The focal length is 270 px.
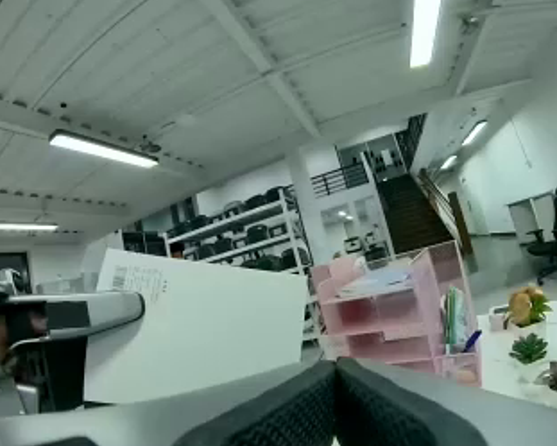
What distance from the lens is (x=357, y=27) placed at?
6.573 feet

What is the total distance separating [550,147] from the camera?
2.51 m

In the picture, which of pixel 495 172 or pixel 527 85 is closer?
pixel 527 85

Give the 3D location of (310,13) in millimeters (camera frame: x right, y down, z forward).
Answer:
(182, -1650, 1820)

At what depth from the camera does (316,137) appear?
362.5 cm

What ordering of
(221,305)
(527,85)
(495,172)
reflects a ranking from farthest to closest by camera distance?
1. (495,172)
2. (527,85)
3. (221,305)

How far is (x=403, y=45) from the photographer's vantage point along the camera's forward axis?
7.386 feet

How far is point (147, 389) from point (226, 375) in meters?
0.07

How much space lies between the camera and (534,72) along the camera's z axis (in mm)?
2367

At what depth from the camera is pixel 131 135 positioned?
3004mm

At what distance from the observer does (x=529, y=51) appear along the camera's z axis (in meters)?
2.17

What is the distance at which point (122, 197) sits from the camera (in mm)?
4661

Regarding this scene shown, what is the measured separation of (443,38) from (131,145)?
3.75m

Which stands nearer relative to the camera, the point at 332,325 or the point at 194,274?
the point at 194,274

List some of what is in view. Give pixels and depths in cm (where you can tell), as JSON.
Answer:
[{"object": "organizer", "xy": [387, 307]}, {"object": "notebook", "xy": [201, 317], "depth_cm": 23.7}]

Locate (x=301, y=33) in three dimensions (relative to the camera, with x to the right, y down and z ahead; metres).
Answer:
(0.135, -1.607, 2.028)

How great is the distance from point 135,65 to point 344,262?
91.79 inches

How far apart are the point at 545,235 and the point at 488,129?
2.40m
